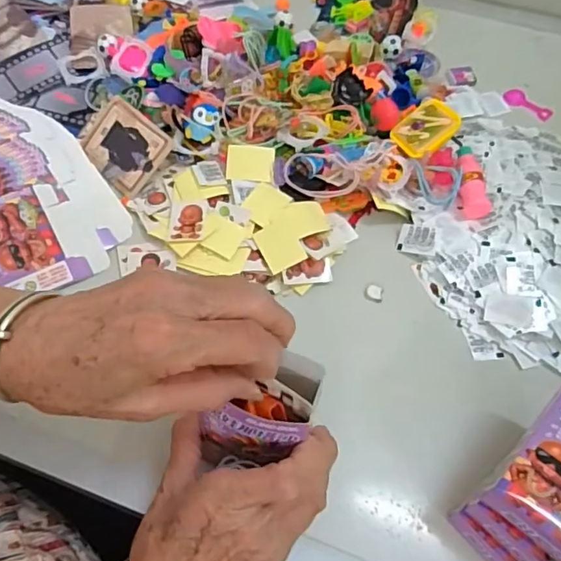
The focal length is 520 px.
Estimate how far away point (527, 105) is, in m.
0.507
